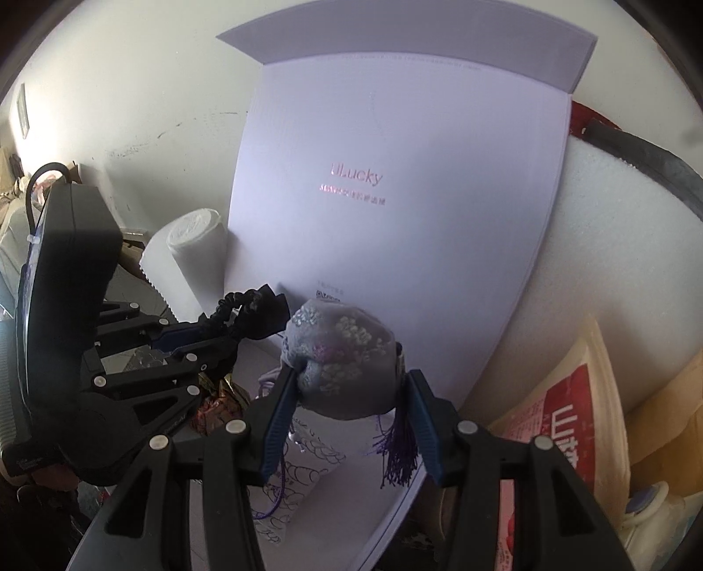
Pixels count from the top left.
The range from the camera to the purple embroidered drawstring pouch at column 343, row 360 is 10.1 centimetres.
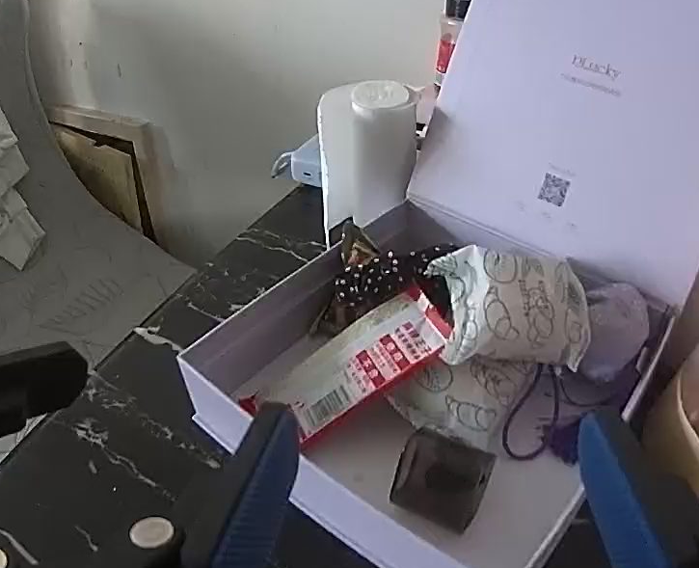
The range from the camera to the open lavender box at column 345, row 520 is 29.3 centimetres.
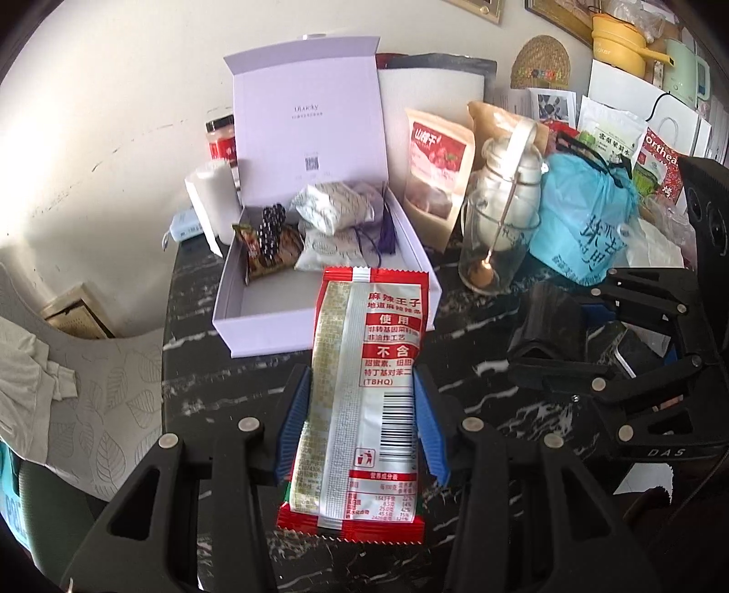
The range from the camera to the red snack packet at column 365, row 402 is 11.2 centimetres.
